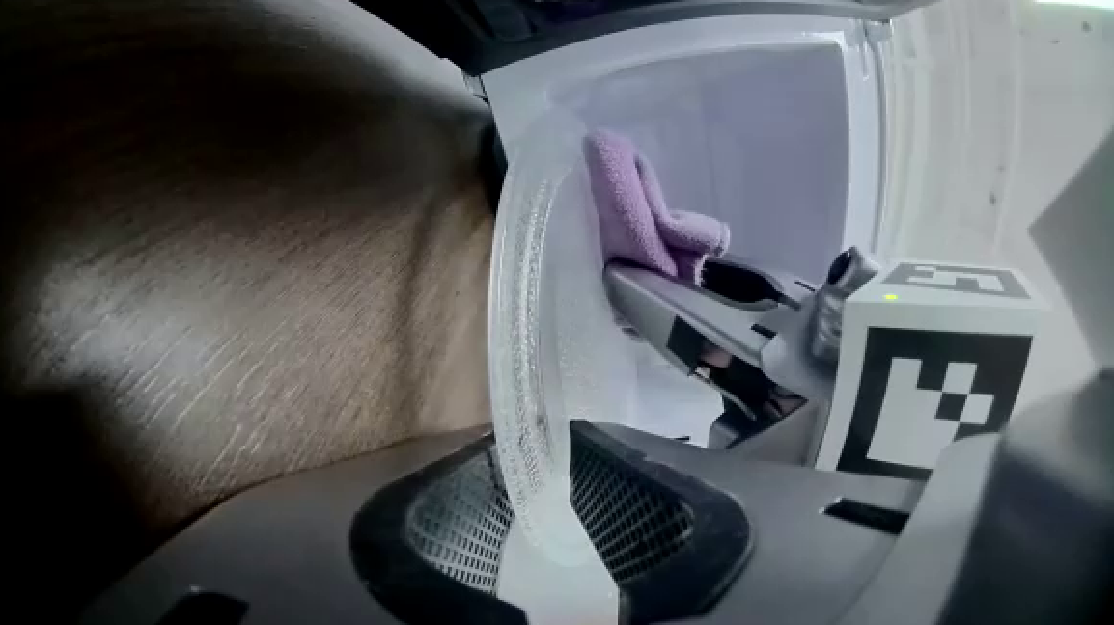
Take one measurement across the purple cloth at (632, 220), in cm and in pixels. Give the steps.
True size ~ 4.9 cm
Opposite edges: (602, 254), (660, 189)
Size in pixels = sqrt((660 - 602)**2 + (254 - 189)**2) = 87 px
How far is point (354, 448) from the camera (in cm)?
6.2
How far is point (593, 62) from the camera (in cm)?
12.7
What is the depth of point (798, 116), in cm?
19.5
